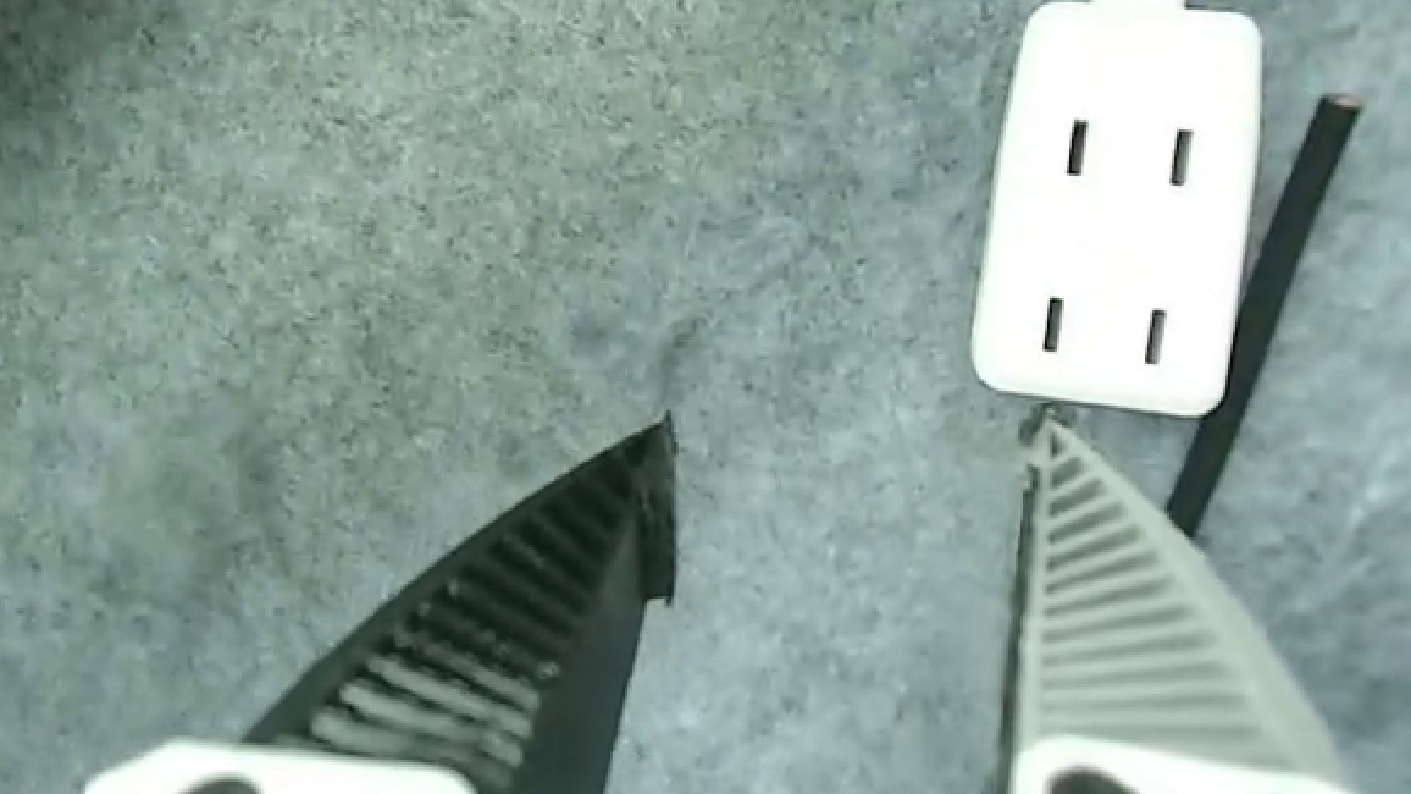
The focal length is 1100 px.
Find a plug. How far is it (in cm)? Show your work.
Location: (1126, 174)
Endpoints: (998, 162), (1252, 198)
Apparent span = √((1252 − 998)² + (198 − 162)²) = 257 px
Physical span ≈ 3.0 cm
Depth = focal length × physical span ÷ apparent span = 1100 × 3.0 ÷ 257 = 12.8 cm
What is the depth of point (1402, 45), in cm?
14.1
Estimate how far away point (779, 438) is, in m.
0.169
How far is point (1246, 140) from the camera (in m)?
0.131
